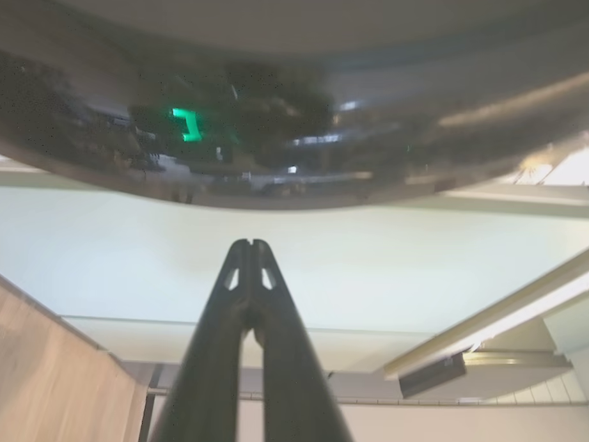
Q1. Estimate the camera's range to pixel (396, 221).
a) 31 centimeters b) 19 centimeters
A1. a

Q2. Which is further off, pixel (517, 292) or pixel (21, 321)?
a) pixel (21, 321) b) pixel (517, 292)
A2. a

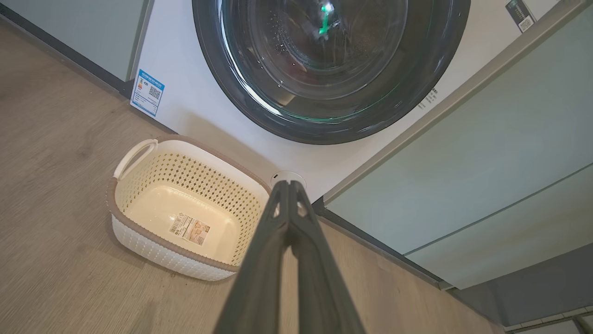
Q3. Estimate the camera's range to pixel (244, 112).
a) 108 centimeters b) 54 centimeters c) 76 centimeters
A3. b

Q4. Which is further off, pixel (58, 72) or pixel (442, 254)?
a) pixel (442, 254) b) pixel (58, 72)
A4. a

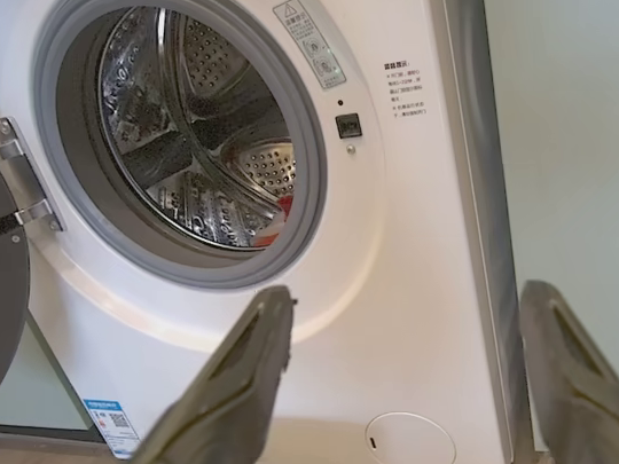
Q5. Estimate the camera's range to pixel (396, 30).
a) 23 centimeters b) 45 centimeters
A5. b

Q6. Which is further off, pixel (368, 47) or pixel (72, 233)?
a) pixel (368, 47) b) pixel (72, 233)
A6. b

